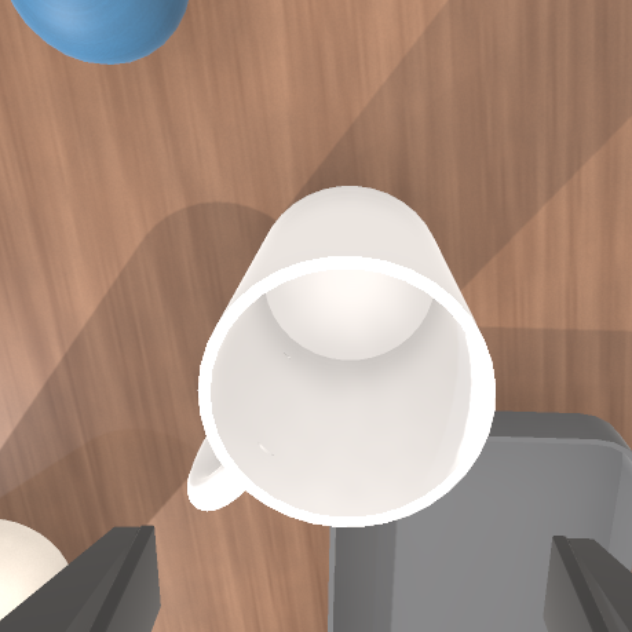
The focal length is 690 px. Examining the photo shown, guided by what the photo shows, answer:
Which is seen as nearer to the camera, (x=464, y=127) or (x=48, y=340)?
(x=464, y=127)

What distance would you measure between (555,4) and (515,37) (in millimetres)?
17

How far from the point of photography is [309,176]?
0.262m

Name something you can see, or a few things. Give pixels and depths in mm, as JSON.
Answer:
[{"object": "tray", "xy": [481, 558], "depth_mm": 311}, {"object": "mug", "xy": [343, 369], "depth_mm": 273}]

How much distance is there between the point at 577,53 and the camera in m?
0.243

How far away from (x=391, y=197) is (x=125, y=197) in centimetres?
10.2

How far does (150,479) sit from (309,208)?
0.150m

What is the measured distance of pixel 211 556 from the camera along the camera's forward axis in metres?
0.321

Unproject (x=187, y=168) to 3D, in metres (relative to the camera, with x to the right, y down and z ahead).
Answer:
(-0.049, -0.056, 0.264)

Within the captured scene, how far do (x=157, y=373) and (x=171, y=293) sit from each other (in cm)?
3.6

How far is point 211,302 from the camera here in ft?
0.922

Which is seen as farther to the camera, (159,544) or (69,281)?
(159,544)

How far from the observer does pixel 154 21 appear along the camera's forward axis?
8.24 inches

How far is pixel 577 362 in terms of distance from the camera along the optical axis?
281mm

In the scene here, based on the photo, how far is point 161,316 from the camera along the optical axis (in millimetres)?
284

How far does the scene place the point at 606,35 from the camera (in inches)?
9.46

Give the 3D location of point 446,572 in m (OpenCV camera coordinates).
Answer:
(0.059, 0.115, 0.314)

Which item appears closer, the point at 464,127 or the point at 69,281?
the point at 464,127
